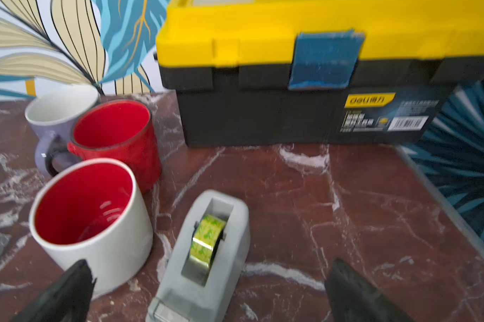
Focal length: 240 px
* **offset to the small grey tape dispenser, gripper frame:** 15 mm to the left, then 103 mm down, then 47 mm forward
* **jaw alignment to the toolbox at (337, 58):** 132 mm to the right, then 45 mm up
* **side offset from the gripper to the white mug at (90, 220):** 129 mm to the left
* **the red mug at (113, 132) sideways correction:** 125 mm to the left
* **the white mug at (90, 220) offset from the gripper tips along pointing direction:** 130 mm
